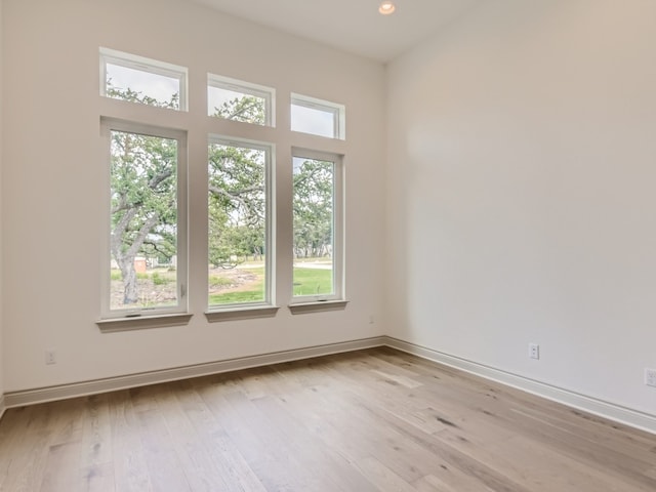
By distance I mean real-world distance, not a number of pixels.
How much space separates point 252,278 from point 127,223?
1203 mm

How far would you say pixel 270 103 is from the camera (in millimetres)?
3799

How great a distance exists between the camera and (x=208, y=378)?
328 cm

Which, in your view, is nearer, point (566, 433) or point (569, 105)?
point (566, 433)

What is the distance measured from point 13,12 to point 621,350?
475cm

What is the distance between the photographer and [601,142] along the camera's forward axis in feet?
8.51

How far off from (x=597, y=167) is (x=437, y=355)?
217 cm

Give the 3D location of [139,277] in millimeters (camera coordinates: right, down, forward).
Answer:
(-1593, 265, 3213)

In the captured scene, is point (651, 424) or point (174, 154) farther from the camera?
point (174, 154)

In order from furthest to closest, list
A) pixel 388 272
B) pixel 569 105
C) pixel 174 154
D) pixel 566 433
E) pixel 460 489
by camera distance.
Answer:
pixel 388 272 > pixel 174 154 > pixel 569 105 > pixel 566 433 > pixel 460 489

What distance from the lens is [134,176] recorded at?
320 centimetres

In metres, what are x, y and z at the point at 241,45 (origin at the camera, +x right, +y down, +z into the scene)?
(-0.81, -1.88, 3.56)

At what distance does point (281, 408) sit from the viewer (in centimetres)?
268

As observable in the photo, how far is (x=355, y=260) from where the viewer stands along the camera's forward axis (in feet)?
14.0

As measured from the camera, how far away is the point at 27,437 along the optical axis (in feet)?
7.36

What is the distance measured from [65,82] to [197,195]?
123 centimetres

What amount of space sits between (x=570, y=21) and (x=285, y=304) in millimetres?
3296

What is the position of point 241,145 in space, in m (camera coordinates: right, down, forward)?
(-0.84, -0.98, 3.69)

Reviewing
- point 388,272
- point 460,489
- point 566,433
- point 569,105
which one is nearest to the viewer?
point 460,489

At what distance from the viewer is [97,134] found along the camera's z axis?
9.64 feet

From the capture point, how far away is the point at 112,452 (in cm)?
209

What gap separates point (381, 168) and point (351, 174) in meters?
0.46

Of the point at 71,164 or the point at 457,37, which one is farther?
the point at 457,37
